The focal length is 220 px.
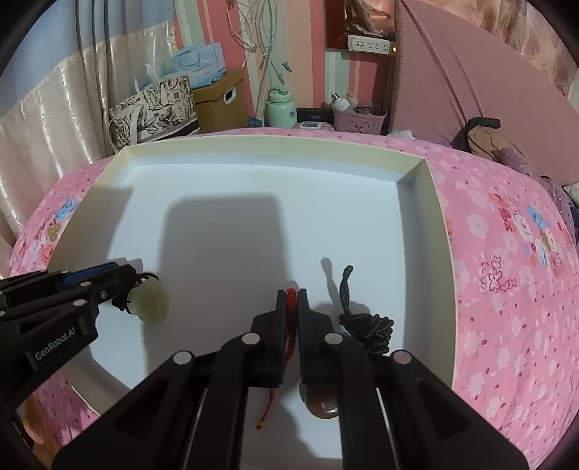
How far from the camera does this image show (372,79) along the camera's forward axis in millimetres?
632

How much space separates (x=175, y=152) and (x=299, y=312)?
20.3cm

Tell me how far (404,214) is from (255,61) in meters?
0.801

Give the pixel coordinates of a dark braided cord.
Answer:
(368, 325)

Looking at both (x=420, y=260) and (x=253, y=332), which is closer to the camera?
(x=253, y=332)

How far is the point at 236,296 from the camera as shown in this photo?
0.136 metres

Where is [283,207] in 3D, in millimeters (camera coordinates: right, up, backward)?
(-5, 23, -171)

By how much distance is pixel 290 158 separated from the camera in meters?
0.187

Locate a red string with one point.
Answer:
(291, 302)

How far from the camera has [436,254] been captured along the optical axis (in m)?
0.118

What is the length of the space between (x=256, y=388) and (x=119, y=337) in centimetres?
11.0

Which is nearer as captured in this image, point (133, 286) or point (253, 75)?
point (133, 286)

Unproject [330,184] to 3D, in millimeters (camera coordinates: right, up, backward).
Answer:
(34, 44, -181)

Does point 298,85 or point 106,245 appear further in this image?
point 298,85

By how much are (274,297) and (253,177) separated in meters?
0.108

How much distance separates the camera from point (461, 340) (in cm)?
10.2

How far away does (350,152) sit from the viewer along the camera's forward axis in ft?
0.556

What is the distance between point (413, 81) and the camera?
0.495 m

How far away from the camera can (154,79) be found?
1.415 ft
